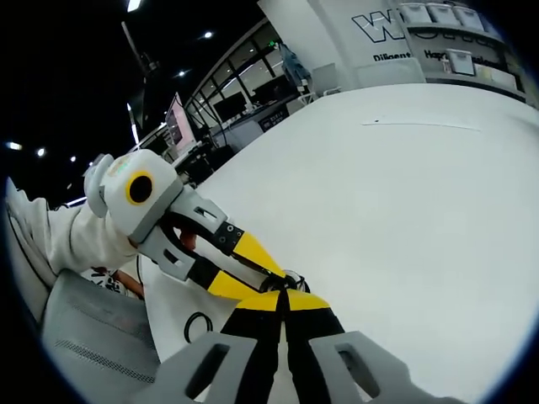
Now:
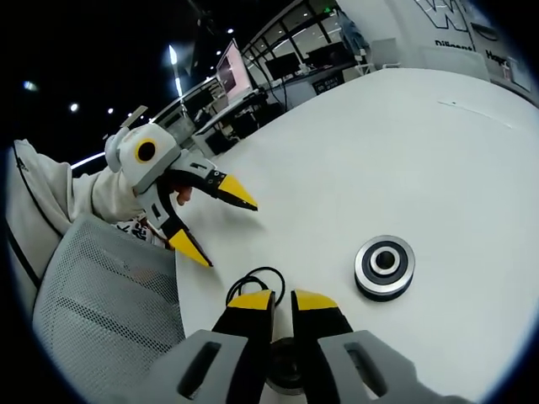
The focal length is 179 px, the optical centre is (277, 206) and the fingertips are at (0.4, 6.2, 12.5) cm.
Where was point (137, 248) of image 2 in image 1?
[116, 300]
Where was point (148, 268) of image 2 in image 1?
[126, 316]
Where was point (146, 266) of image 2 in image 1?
[124, 315]
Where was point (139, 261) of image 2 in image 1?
[118, 311]
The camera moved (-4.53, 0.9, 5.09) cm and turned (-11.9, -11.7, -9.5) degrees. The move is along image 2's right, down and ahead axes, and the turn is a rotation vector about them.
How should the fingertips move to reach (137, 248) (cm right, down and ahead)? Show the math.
Same point in image 1: (116, 300)
Lens distortion: too large to triangulate
Depth ≈ 20.7 cm
Right of the camera ≈ -21.6 cm
Down from the camera ≈ 6.5 cm
Offset = (right, down, depth) - fingertips = (-21.6, 6.5, 20.7) - (0.4, 6.2, 12.5) = (-22.0, 0.3, 8.2) cm
Between the fingers? no
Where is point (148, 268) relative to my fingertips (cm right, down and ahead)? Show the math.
Same point in image 1: (126, 316)
Lens distortion: too large to triangulate
Depth ≈ 19.7 cm
Right of the camera ≈ -18.7 cm
Down from the camera ≈ 8.9 cm
Offset = (right, down, depth) - fingertips = (-18.7, 8.9, 19.7) - (0.4, 6.2, 12.5) = (-19.1, 2.7, 7.2) cm
Between the fingers? no
